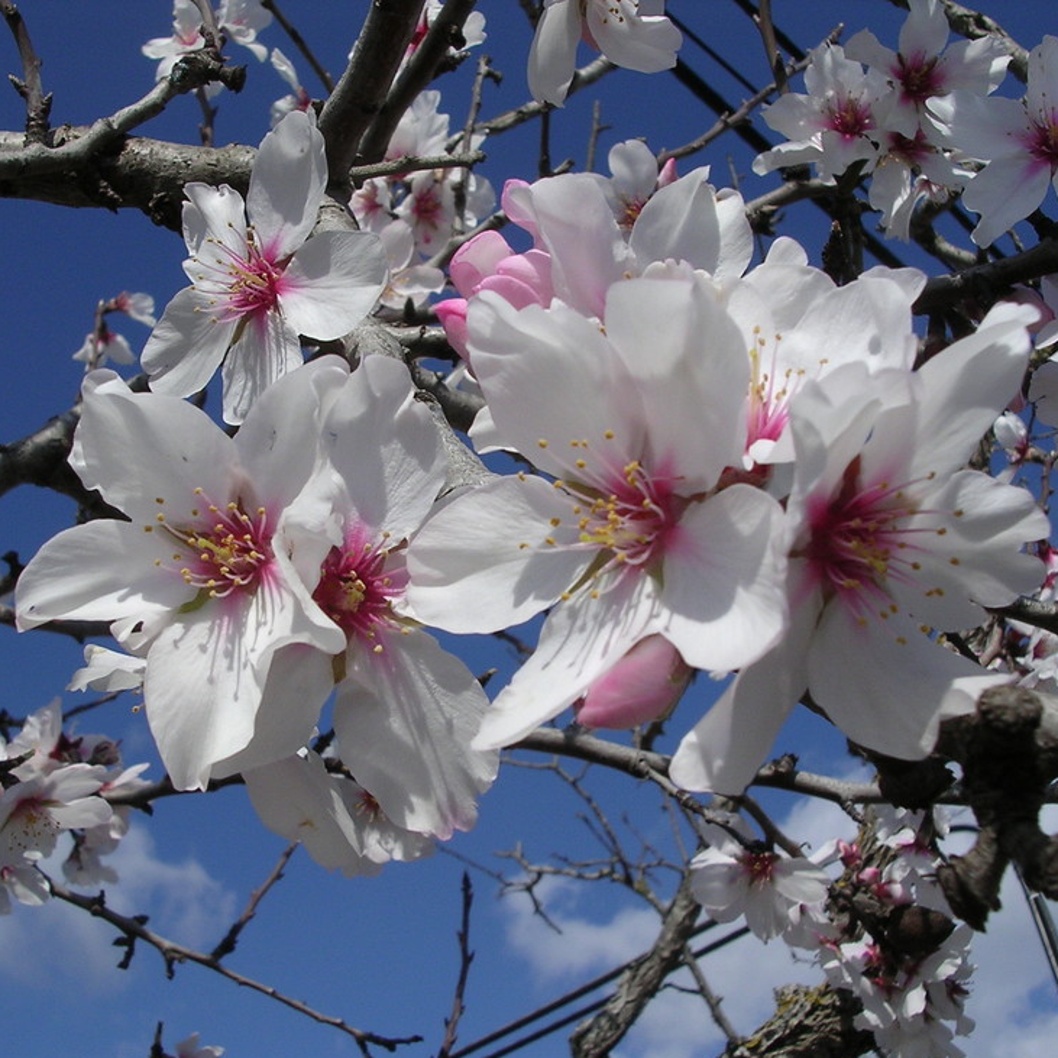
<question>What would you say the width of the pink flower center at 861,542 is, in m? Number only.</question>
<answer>0.015</answer>
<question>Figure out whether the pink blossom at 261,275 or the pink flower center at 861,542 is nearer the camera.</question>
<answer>pink flower center</answer>
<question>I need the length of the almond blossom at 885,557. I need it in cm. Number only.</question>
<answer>4.8</answer>
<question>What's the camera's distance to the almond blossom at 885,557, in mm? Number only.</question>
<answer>111</answer>
